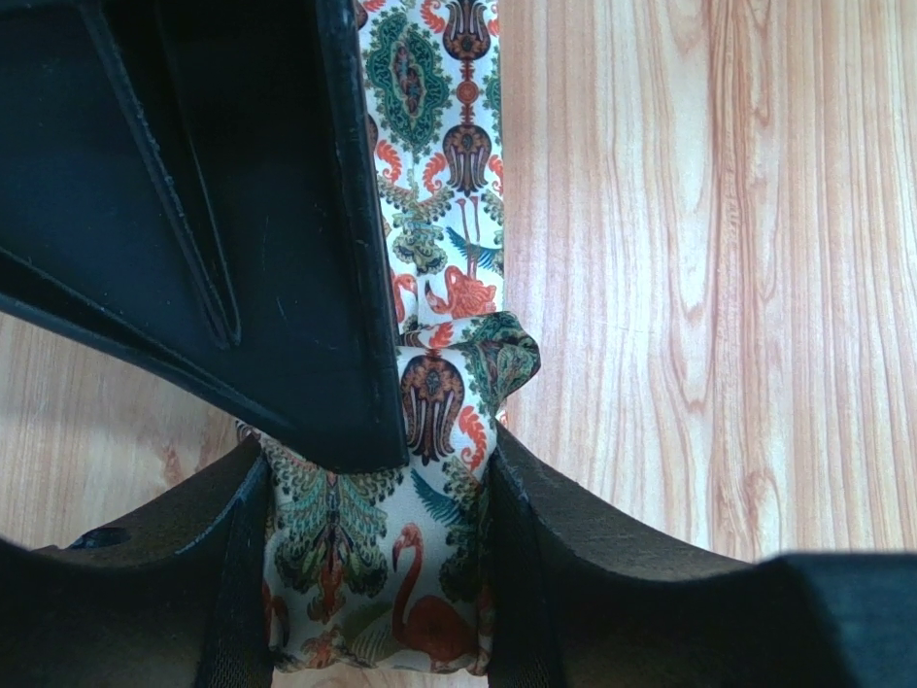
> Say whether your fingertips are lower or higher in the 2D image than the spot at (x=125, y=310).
lower
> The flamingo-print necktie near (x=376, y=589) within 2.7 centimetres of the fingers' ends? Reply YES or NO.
NO
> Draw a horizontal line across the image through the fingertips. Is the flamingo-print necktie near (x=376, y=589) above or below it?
below
